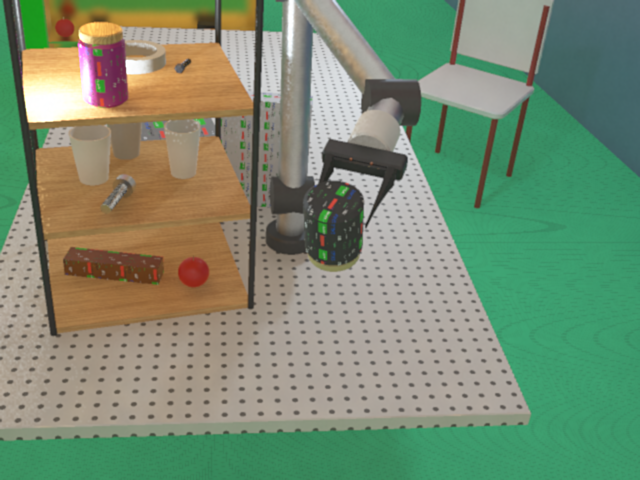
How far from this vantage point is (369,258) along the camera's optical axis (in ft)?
5.650

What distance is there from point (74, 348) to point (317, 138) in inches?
39.43

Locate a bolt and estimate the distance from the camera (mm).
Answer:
[119,191], 1413 mm

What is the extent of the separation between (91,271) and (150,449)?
90.0 cm

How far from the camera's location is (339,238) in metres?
1.139

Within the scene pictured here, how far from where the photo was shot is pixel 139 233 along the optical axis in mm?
1718

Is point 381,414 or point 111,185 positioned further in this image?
point 111,185

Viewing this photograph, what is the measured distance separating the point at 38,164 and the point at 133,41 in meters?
0.296

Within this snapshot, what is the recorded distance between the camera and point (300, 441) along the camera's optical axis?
7.723 ft

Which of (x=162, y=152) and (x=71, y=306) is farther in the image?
(x=162, y=152)

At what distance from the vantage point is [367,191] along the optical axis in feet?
6.454

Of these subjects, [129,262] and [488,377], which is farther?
[129,262]

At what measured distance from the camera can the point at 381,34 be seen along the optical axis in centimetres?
548.1

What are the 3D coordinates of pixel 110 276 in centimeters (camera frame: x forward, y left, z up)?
(156.8, 40.7, -7.1)

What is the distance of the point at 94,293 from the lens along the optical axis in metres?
1.533

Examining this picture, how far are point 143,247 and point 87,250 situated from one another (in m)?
0.128

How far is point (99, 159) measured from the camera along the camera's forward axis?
1.447 meters

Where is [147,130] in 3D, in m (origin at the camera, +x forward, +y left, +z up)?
(2.089, 0.447, 0.284)
